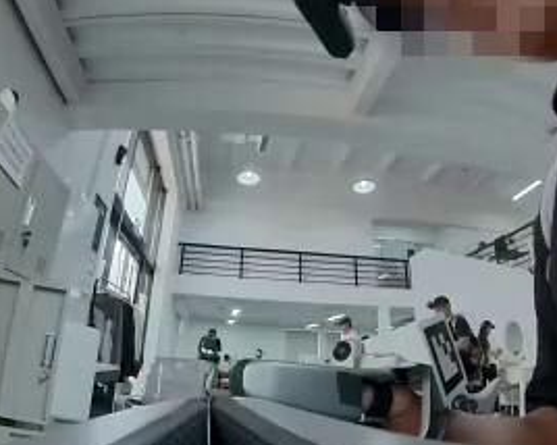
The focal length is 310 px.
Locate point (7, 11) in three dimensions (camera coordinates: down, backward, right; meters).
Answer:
(-1.140, -1.074, -1.295)

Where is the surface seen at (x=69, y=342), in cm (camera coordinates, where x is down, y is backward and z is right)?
(58.6, -124.7, -101.4)

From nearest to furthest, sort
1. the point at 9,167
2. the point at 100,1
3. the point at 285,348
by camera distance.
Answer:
the point at 9,167
the point at 100,1
the point at 285,348

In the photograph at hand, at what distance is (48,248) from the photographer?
102.9 centimetres

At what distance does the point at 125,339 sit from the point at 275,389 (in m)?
2.916

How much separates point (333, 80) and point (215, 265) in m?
3.524

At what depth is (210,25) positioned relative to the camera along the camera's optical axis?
65.47 inches

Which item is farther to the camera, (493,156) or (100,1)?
(493,156)

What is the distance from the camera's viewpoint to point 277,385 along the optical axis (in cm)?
16.9

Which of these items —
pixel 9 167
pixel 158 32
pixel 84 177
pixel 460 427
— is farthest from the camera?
pixel 84 177

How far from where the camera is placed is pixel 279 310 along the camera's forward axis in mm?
4993

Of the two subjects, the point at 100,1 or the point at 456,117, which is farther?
the point at 456,117

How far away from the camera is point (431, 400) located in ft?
0.653

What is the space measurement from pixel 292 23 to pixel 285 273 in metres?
3.951

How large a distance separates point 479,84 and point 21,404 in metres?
3.146

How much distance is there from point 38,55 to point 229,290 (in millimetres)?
4032

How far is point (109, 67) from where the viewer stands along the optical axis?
5.911 feet

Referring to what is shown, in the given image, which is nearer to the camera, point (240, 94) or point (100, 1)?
point (100, 1)

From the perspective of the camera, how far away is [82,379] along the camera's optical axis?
1245 millimetres

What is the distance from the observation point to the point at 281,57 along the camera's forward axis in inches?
75.23

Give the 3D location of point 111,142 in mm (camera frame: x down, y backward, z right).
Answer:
(-808, -2704, -1572)

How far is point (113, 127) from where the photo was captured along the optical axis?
1961 millimetres

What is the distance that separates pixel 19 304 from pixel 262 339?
453.4cm
